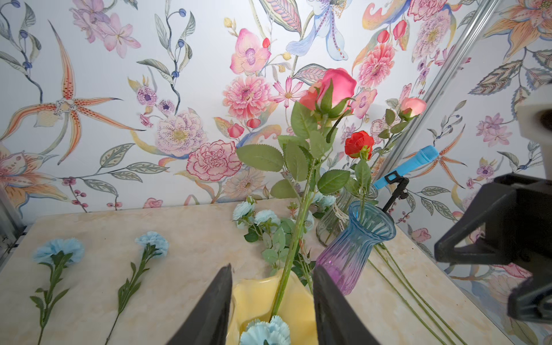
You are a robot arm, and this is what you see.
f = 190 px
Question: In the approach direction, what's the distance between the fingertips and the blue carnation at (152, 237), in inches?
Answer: I'd say 10.1 inches.

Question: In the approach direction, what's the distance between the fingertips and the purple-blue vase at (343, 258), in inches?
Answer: I'd say 9.7 inches.

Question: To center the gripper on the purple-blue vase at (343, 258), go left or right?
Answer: The answer is right.

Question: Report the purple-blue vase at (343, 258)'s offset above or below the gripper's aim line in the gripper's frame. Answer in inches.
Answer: Move the gripper 11.2 inches down.

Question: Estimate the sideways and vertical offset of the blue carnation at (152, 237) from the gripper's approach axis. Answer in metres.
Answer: Move the gripper 0.269 metres left and 0.236 metres down.

